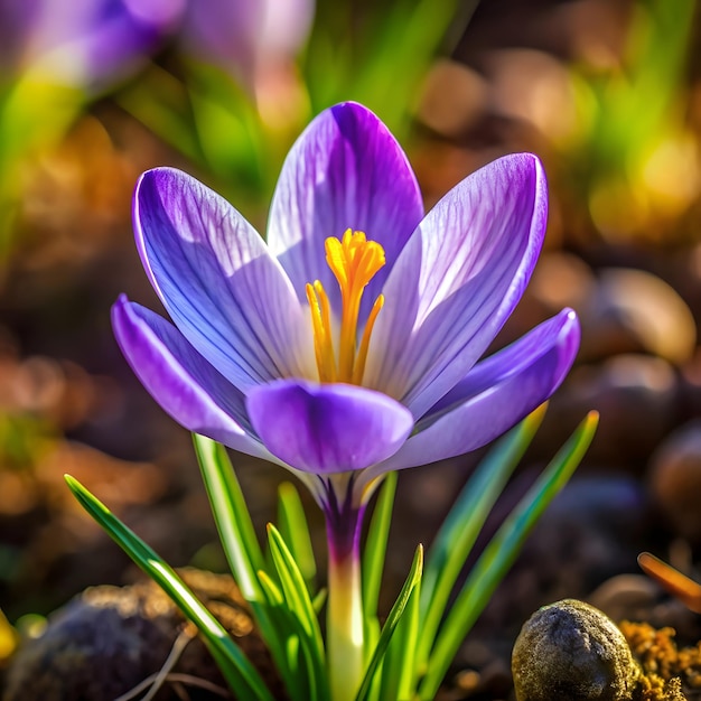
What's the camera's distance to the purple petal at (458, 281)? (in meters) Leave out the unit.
0.203

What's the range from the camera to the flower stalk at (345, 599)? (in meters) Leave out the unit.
0.203

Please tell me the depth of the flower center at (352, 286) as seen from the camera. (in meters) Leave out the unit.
0.201

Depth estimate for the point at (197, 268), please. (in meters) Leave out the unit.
0.202

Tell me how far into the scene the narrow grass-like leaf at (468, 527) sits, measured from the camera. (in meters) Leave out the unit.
0.229

